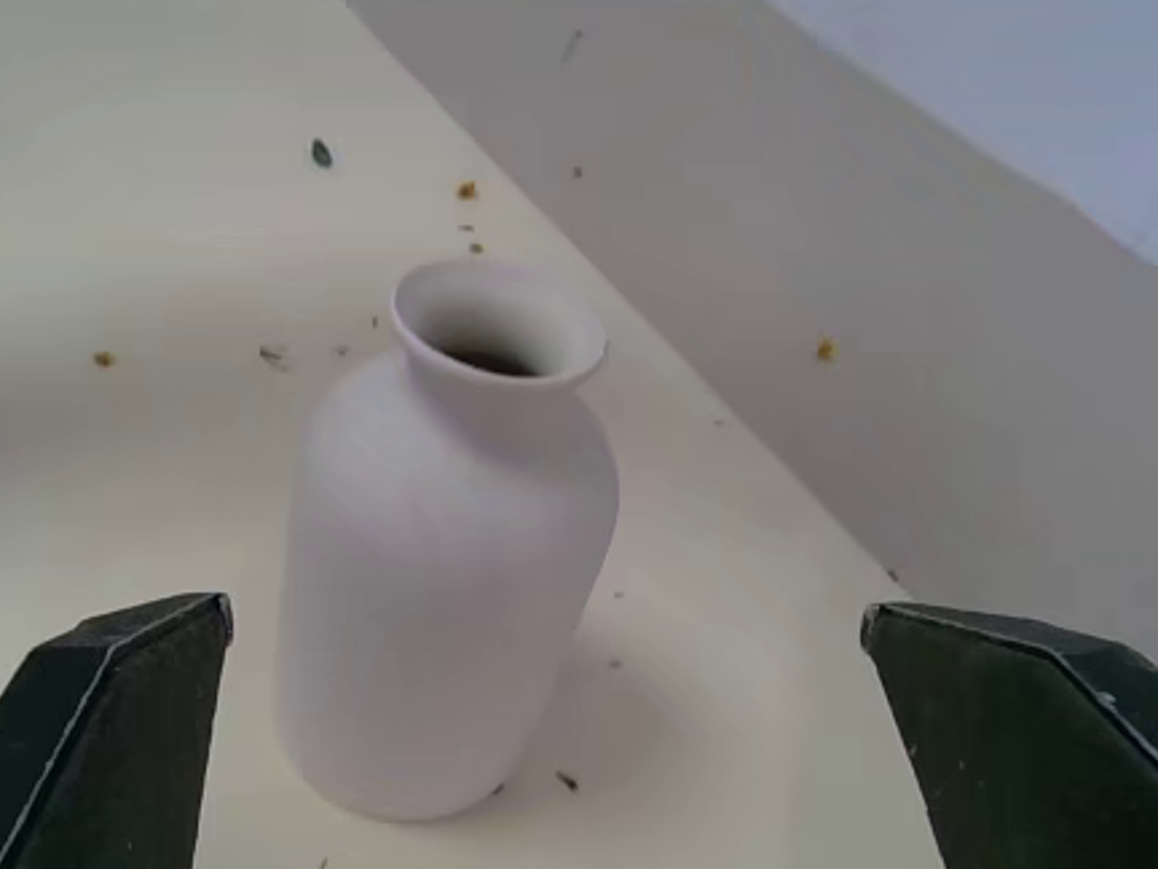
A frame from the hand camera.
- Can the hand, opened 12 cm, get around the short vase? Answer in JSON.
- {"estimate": true}
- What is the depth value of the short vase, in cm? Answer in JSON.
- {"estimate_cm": 23.0}
